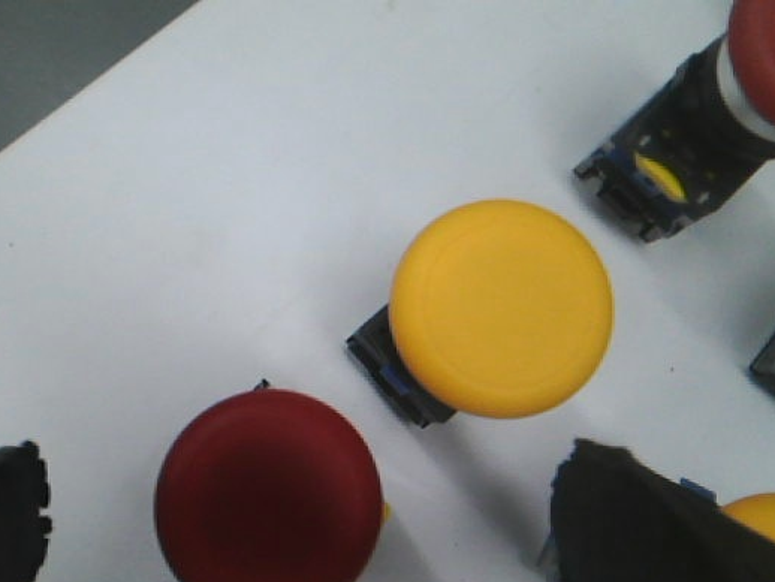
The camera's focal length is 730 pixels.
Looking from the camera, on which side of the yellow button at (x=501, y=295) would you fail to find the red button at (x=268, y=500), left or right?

right

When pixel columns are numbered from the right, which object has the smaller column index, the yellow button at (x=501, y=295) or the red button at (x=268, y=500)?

the yellow button

